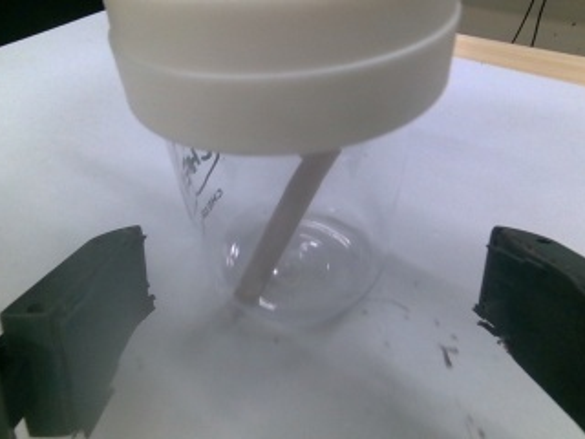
Relative to the camera, the lid @ (284, 74) sits at a depth of 7.0 centimetres.
From where the picture was taken, point (395, 255) is about 16.8 centimetres away.
The depth of point (437, 317) is 14.7 centimetres.
The segment joining point (287, 66) and point (481, 90) has a length of 23.3 centimetres.
